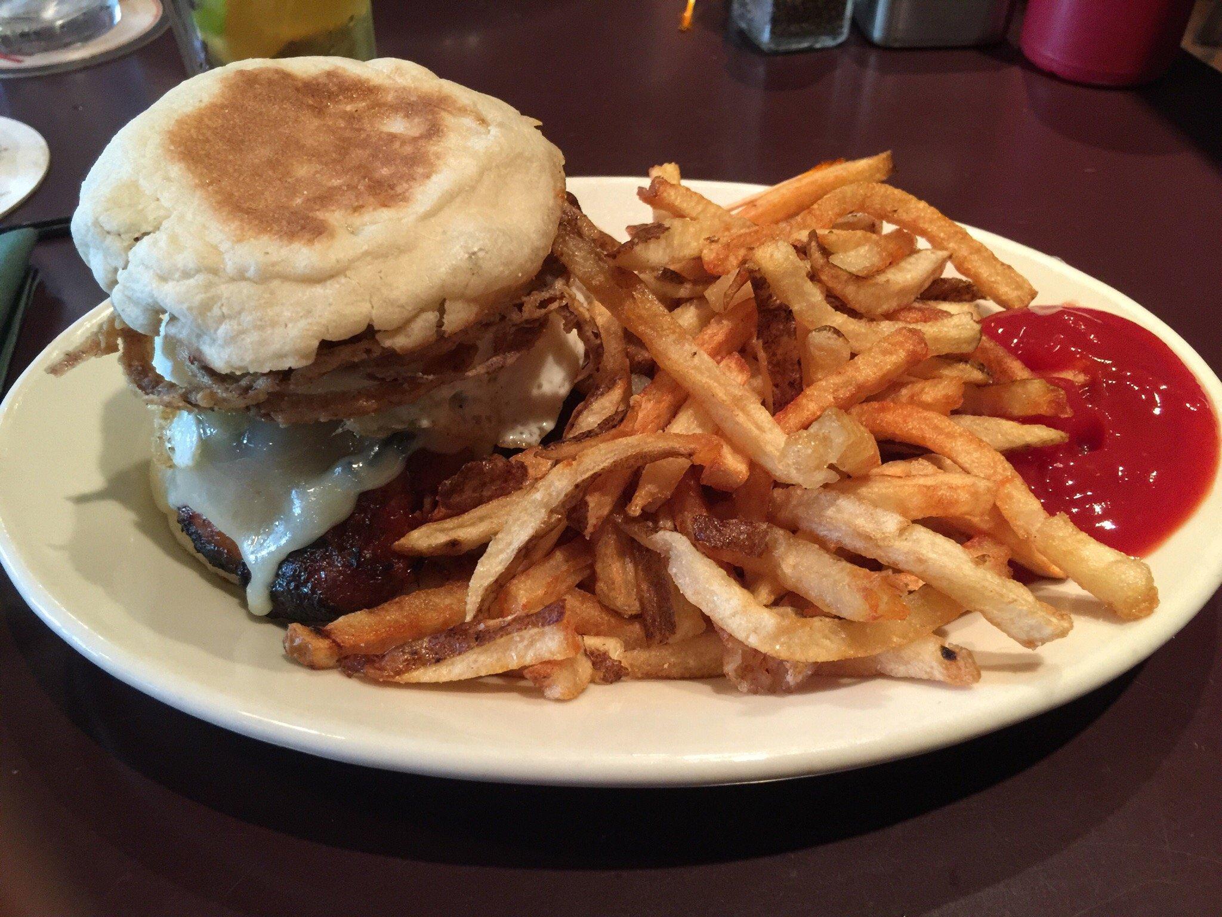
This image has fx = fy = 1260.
Operator: How far from the camera would you say the burger patty is? (in centimetres) Reply in plain English.
Robot: Close to 27.1cm.
Operator: Report the longest visible dimension of the english muffin bun seen at (318, 208). (in centimetres) Reply in plain English.
Robot: It's 9.8cm long.
Operator: Give me the depth of the pile of french fries. (in centimetres) Reply in plain English.
Robot: Estimated at 25.7cm.
